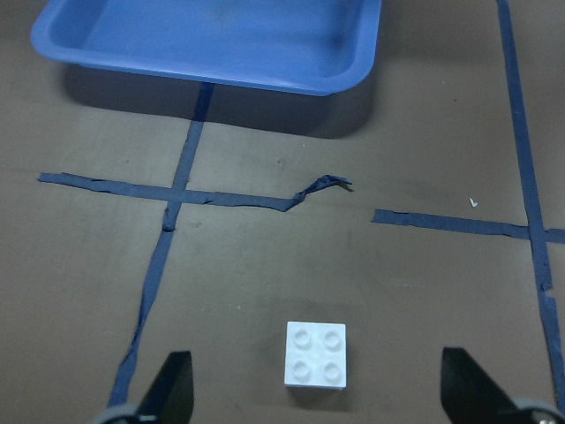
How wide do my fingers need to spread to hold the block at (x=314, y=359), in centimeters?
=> 3.1
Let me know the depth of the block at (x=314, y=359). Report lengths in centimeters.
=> 21.3
